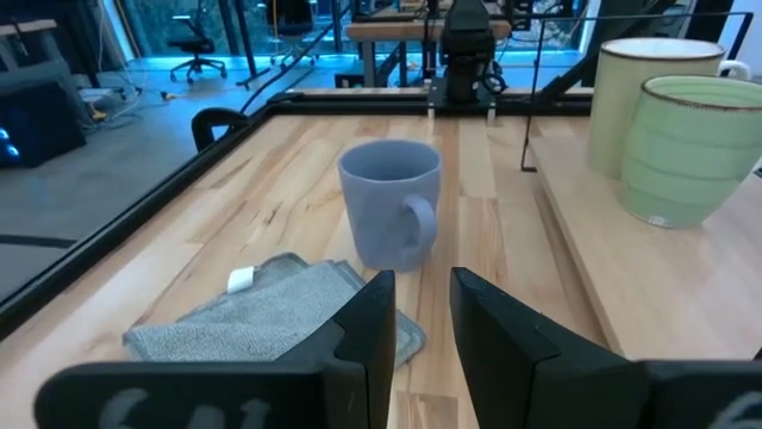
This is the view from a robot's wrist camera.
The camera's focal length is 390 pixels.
[request] The gripper must shift which way to line up with the cloth at [247, 327], left or right? Tell me briefly.
[reply] Looks like left.
[request] The gripper must shift which way to line up with the handle at [422, 209], left or right? Tell me briefly.
[reply] Looks like right.
[request] How far away from the fingertips is the blue-grey mug at [389, 168]? (Unit: mm) Tell me briefly.
[reply] Something like 273mm.
[request] From the wrist camera's point of view, how high or low is the cloth at [247, 327] relative to the gripper's aim? (Unit: mm) Tell me briefly.
[reply] 111mm down.
